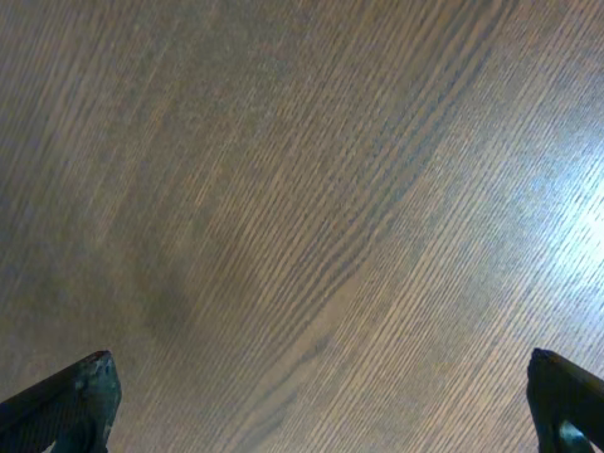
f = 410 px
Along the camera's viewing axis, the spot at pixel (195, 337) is 0.223 meters out.
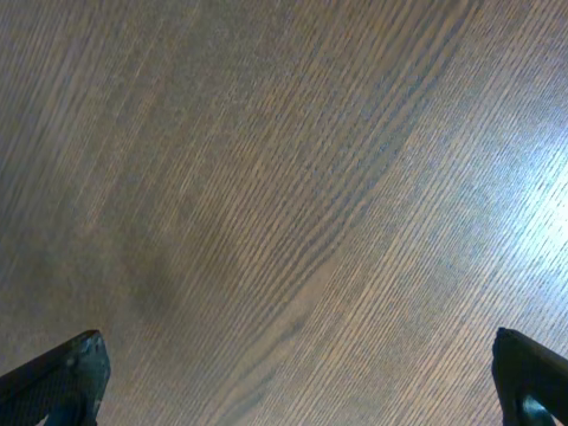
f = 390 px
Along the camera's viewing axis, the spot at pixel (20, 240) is 0.229 meters out.
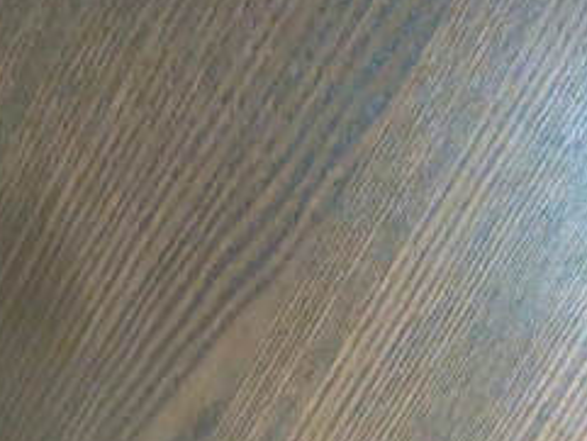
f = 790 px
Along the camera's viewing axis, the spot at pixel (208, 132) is 0.205 meters out.
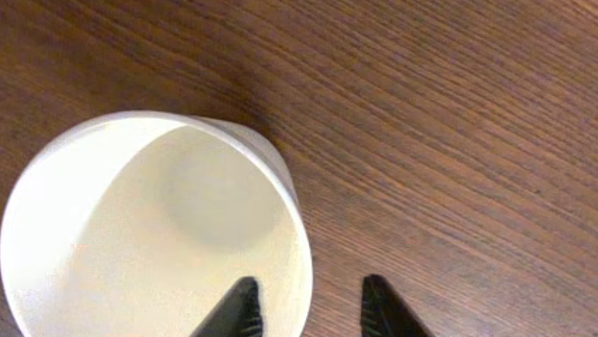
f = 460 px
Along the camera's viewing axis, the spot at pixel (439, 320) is 0.203 meters out.
